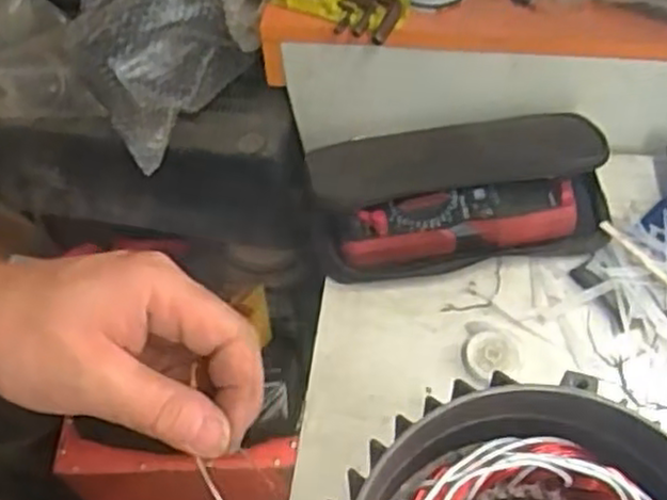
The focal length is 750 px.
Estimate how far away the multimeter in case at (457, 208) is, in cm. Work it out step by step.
Opposite edges: (309, 218), (597, 178)
Real size ≈ 23.6 cm
Size in the image = √((597 - 309)² + (218 - 178)²) = 291 px
Distance from the camera = focal length · real size / size in the image = 750 · 23.6 / 291 = 60.8 cm
